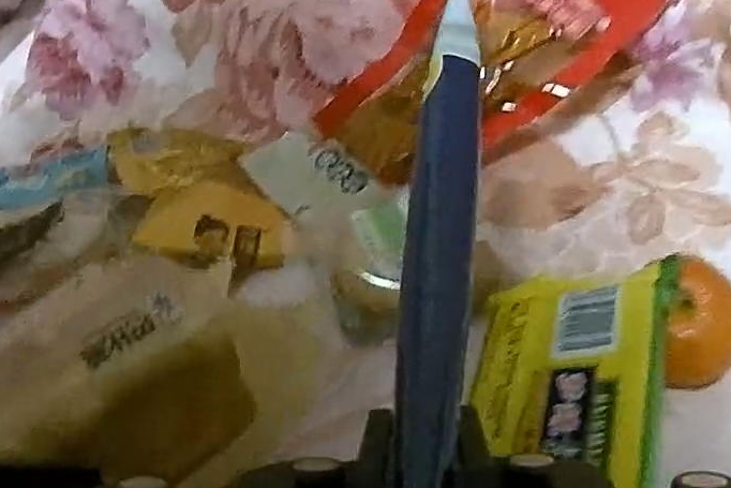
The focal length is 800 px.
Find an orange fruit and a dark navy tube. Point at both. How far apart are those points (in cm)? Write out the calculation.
Orange fruit: at (710, 323), depth ≈ 19.6 cm
Dark navy tube: at (438, 242), depth ≈ 10.4 cm
Difference in the image plane ≈ 7.6 cm
Depth difference = 19.6 − 10.4 = 9.2 cm
Total distance = √(difference in the image plane² + depth difference²) = √(7.6² + 9.2²) = 11.9 cm
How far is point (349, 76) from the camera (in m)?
0.34
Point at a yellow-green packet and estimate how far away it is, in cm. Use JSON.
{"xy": [570, 371], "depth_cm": 18.6}
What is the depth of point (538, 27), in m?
0.29
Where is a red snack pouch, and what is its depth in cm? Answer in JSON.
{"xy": [517, 28], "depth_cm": 29.4}
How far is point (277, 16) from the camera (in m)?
0.35
